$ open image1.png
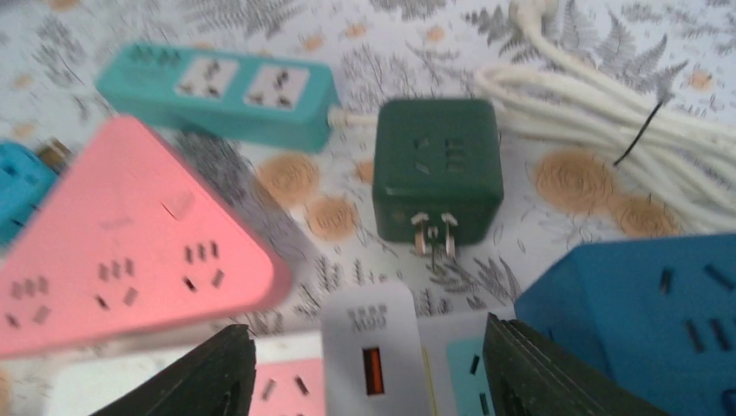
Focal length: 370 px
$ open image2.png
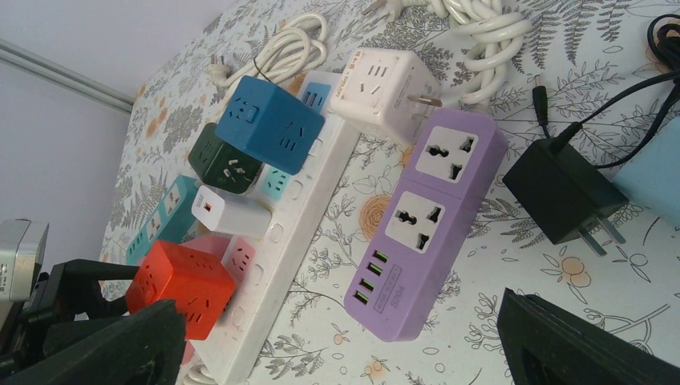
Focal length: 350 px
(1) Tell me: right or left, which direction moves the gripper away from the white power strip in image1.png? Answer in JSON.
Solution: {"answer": "right"}
